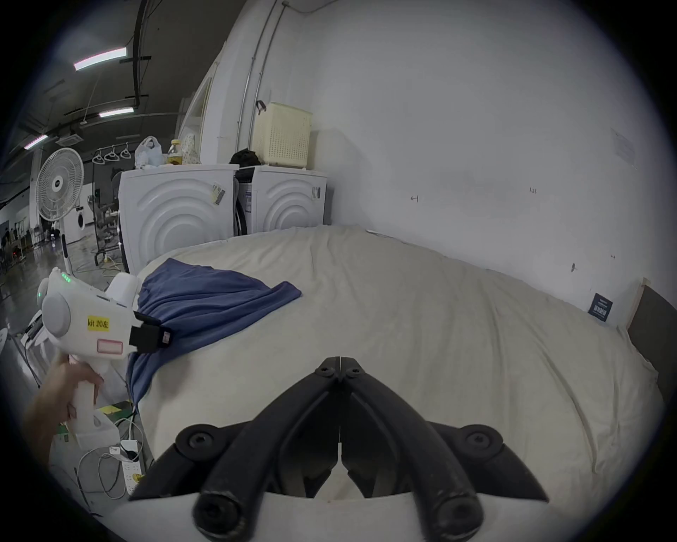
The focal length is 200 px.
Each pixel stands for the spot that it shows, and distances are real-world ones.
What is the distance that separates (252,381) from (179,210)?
0.839 metres

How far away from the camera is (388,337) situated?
32.3cm

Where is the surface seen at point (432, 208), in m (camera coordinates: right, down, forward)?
(0.522, -0.352, 1.005)

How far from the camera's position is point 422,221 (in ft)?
3.489

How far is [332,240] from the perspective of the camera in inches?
34.15

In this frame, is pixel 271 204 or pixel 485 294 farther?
pixel 271 204

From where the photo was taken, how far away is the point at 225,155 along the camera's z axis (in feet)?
4.640

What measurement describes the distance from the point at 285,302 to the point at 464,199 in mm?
1006

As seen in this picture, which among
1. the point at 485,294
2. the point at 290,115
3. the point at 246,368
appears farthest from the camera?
the point at 290,115

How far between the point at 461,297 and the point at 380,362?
0.355 meters

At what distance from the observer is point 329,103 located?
124.7 cm

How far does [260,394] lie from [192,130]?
4.699 metres

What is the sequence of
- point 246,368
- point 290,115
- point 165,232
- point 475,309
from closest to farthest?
point 246,368
point 475,309
point 165,232
point 290,115

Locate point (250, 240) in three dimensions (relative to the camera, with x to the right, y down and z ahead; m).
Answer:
(-0.355, -0.125, 0.758)

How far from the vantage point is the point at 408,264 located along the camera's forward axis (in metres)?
0.699

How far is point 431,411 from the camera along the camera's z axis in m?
0.194

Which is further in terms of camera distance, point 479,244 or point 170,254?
point 479,244

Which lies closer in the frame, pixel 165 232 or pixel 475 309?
pixel 475 309

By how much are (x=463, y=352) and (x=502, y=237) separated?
2.760ft

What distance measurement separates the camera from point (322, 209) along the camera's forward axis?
136.1 centimetres

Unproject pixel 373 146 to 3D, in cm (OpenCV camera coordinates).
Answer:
(23.0, -81.2, 113.9)

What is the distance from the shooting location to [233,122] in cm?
131.8

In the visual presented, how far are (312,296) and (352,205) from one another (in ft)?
3.546
